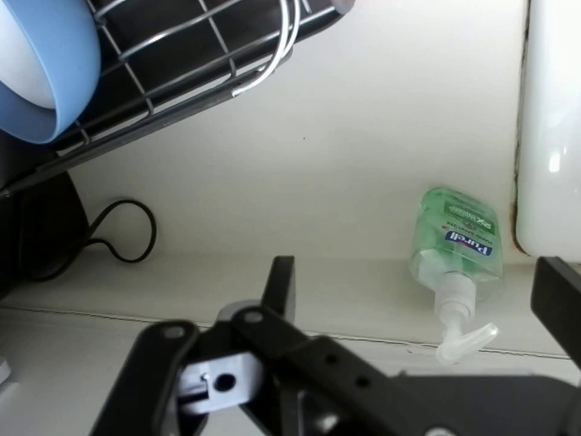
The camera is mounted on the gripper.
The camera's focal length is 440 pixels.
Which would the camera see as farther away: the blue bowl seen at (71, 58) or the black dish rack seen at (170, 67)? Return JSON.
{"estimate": "black dish rack"}
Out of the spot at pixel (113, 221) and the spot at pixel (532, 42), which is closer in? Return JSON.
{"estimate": "spot at pixel (532, 42)"}
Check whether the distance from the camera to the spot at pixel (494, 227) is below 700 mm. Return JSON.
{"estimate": true}
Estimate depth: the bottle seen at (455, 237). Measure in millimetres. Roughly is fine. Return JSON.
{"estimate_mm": 321}
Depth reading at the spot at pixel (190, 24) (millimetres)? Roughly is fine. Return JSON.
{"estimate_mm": 334}
